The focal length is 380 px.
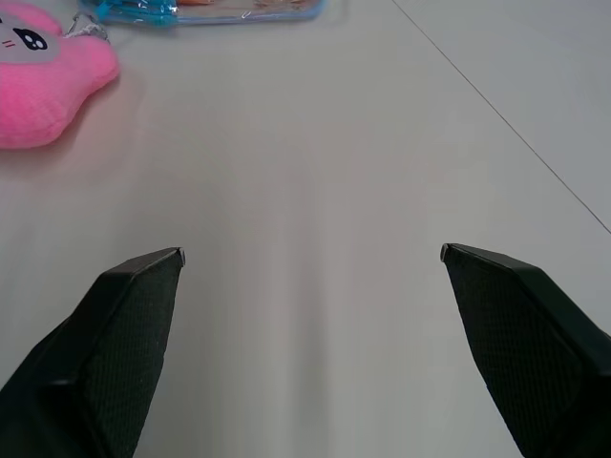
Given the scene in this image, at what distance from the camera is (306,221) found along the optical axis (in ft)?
0.743

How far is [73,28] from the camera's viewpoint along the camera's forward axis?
245mm

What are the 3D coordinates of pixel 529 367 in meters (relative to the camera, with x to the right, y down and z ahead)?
(0.041, 0.025, 0.066)

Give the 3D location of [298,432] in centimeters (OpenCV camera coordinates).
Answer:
(0.0, 9.4, 17.2)

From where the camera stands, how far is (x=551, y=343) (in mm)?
61

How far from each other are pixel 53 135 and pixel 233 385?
161 millimetres

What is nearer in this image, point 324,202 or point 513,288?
point 513,288

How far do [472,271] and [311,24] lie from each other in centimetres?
29.9

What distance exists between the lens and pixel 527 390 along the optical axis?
67 millimetres

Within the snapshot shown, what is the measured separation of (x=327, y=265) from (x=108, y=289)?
0.155 meters

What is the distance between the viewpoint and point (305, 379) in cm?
18.4

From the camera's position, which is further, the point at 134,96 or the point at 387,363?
the point at 134,96

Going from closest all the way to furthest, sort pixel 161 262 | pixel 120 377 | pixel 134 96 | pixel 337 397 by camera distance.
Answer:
pixel 120 377, pixel 161 262, pixel 337 397, pixel 134 96

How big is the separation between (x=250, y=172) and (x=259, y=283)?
0.075m

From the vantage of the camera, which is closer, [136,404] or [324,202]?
[136,404]

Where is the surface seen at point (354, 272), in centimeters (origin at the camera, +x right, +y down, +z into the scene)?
(3.2, 2.5, 21.4)

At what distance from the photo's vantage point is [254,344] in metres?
0.188

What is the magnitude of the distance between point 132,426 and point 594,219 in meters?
0.314

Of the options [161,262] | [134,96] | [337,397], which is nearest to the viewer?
[161,262]

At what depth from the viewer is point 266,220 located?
224 mm

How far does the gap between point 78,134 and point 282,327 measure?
0.593 feet

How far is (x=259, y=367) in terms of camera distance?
7.21 inches

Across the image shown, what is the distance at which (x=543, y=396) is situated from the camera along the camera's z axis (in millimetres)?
63
